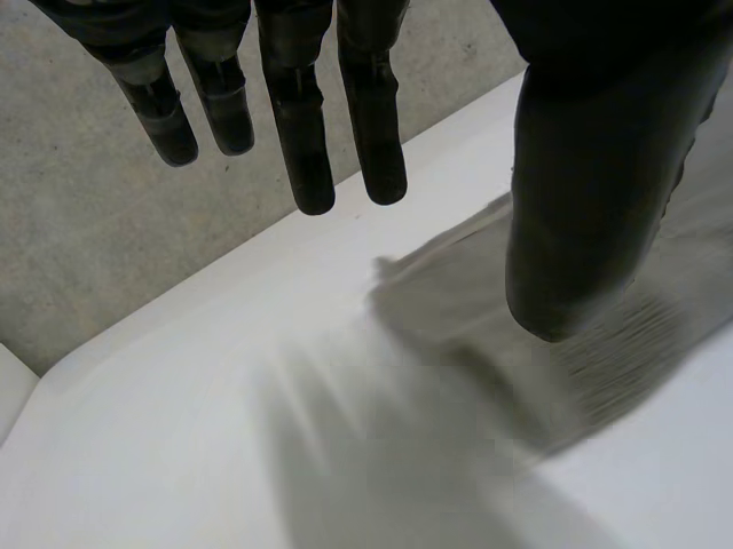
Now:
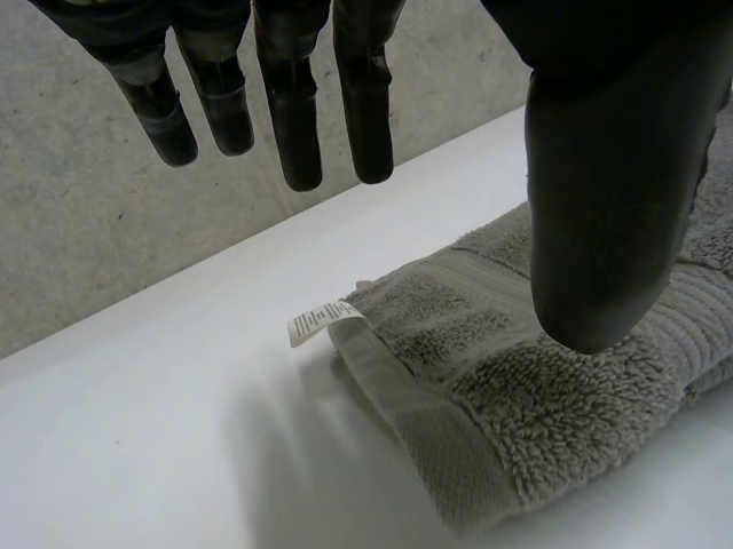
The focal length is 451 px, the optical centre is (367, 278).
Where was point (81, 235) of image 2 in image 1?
[195, 188]
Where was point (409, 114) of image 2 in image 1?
[487, 44]
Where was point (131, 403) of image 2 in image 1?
[308, 315]
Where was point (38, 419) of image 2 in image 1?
[221, 339]
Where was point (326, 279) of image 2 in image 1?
[460, 197]
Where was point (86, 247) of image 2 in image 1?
[200, 200]
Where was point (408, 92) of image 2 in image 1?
[485, 19]
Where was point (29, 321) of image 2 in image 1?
[157, 273]
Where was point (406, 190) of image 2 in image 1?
[502, 116]
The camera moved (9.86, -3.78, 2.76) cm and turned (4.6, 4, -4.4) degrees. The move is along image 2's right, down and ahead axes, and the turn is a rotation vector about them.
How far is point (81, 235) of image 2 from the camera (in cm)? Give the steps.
Match in image 1: (195, 188)
Lens distortion: small
With the camera's turn undone = (195, 188) rotated by (-4.6, -4, 4.4) degrees = (167, 209)
Shift in x = 167 - 81 = 86 px
Pixels from centre = 167 - 367 = -200 px
Depth = (focal length * move right - pixels from centre * move ahead) / shift = (451 * 9.86 - (-200) * 2.76) / 86 = (4446.86 - (-552)) / 86 = 4998.86 / 86 = 58.1 cm
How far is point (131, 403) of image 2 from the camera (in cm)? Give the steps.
Match in image 1: (308, 315)
Lens distortion: small
With the camera's turn undone = (308, 315) rotated by (-4.6, -4, 4.4) degrees = (271, 346)
Shift in x = 271 - 131 = 140 px
Pixels from centre = 271 - 367 = -96 px
Depth = (focal length * move right - pixels from centre * move ahead) / shift = (451 * 9.86 - (-96) * 2.76) / 140 = (4446.86 - (-264.96)) / 140 = 4711.82 / 140 = 33.7 cm
